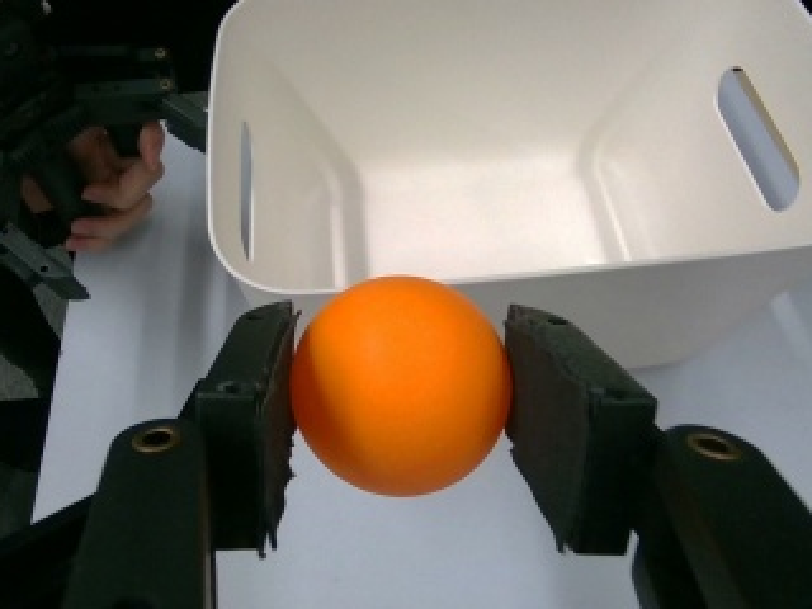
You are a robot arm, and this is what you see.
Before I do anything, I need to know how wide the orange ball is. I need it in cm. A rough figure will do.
4 centimetres.
